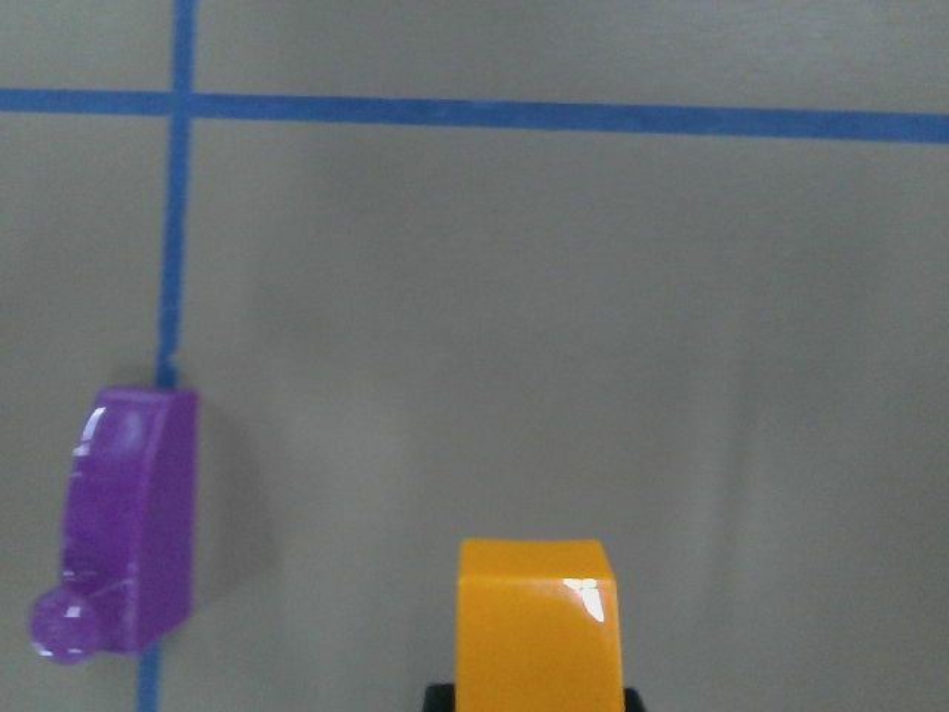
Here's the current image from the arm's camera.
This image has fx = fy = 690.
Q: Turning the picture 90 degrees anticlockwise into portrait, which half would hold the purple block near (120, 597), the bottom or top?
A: Bottom.
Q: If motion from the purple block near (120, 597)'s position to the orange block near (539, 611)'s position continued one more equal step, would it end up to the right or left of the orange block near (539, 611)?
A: Right.
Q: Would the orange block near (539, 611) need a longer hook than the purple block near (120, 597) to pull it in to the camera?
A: No.
